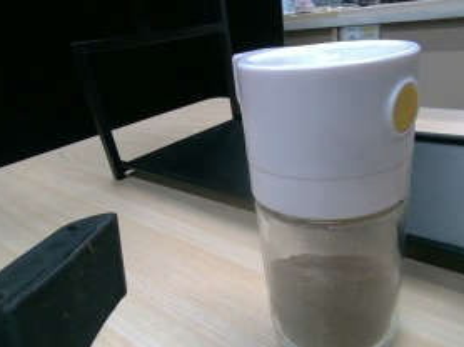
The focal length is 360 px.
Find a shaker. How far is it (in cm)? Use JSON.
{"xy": [329, 94], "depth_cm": 10.6}
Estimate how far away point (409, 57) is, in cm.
11.0
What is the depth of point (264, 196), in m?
0.13
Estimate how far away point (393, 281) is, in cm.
15.5
